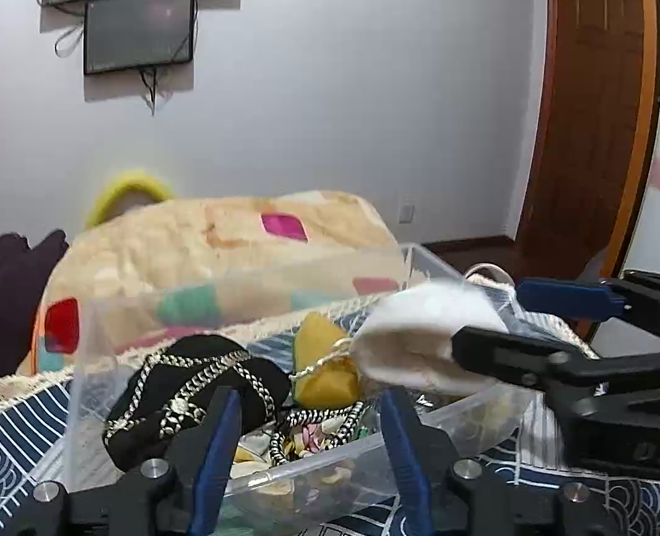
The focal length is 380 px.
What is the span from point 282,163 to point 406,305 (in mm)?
1457

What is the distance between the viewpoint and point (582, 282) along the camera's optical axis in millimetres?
164

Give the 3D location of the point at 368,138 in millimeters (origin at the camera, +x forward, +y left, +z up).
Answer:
(1658, -178, 589)

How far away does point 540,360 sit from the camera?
0.375ft

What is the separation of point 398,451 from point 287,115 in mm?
1535

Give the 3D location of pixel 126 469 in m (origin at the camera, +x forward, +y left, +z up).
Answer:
(0.137, 0.093, -0.090)

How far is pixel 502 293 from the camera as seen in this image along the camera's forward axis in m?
0.365

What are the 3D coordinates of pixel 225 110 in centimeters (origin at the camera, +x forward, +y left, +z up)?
(134.6, 39.3, 61.4)

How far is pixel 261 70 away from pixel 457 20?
1.043 meters

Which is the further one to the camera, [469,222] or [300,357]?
[469,222]

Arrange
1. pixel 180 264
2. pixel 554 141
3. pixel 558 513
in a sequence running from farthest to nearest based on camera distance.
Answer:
1. pixel 554 141
2. pixel 180 264
3. pixel 558 513

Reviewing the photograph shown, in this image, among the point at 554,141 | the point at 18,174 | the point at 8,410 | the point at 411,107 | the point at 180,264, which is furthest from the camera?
the point at 554,141

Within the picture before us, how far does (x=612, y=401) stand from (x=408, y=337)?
0.355 feet

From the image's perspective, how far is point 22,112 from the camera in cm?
97.3

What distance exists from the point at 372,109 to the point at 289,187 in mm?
516

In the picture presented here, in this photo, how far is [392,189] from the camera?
183.6 cm

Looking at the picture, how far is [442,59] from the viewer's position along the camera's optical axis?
5.280 feet

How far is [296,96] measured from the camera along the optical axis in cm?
143.8

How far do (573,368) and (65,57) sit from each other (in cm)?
157.0

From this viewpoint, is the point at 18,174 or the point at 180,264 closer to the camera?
the point at 180,264

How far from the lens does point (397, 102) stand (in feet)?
5.347

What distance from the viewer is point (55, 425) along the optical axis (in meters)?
0.208

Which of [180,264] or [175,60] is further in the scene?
[175,60]
